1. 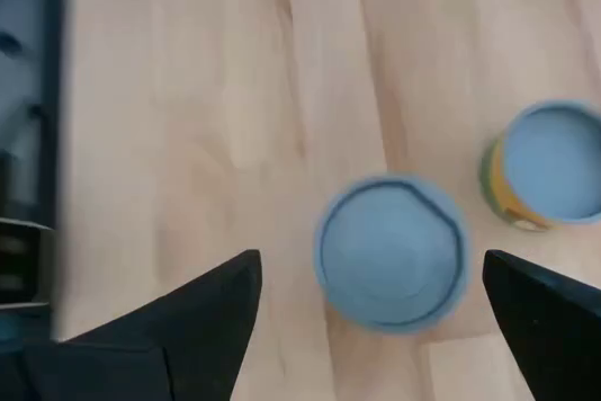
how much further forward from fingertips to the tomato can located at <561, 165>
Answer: 8.2 centimetres
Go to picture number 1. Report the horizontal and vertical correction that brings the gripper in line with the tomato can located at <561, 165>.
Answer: right: 9.9 centimetres / up: 0.8 centimetres
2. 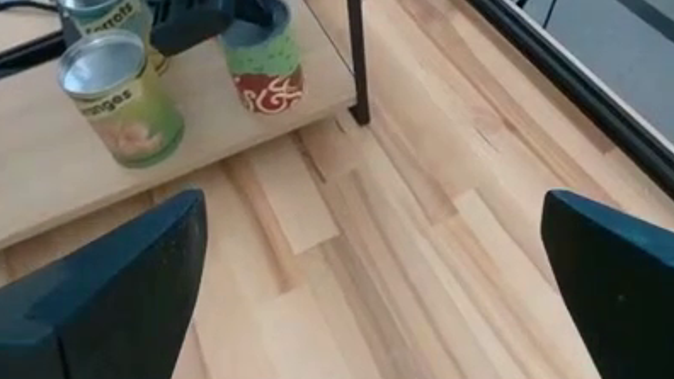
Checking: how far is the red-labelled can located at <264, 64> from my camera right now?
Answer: 44.2 centimetres
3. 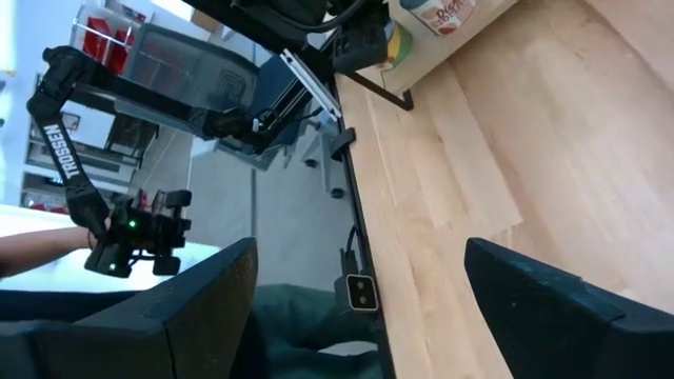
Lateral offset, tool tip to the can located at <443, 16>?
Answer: right: 10.7 centimetres
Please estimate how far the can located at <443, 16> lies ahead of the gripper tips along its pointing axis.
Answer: 31.6 centimetres
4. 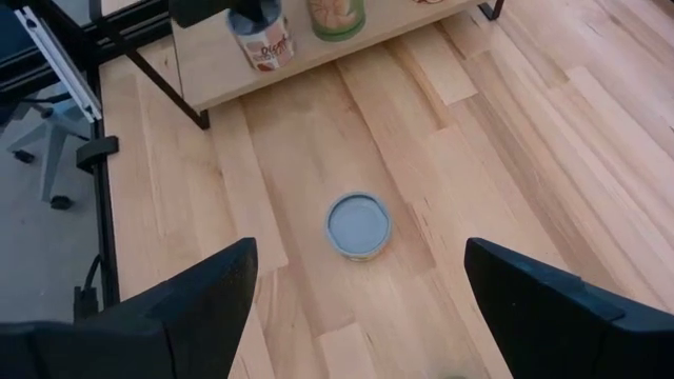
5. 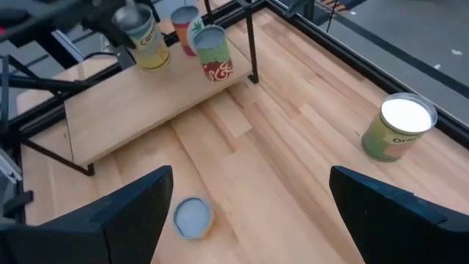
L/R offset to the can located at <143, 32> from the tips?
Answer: left: 15.8 centimetres
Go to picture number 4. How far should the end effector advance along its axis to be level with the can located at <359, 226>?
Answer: 20.6 centimetres
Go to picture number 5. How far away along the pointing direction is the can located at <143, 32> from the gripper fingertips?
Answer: 33.0 centimetres
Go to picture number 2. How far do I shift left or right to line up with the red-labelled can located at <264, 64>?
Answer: left: 6.4 centimetres
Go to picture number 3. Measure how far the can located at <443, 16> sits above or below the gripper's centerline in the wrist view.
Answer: up: 10.5 centimetres
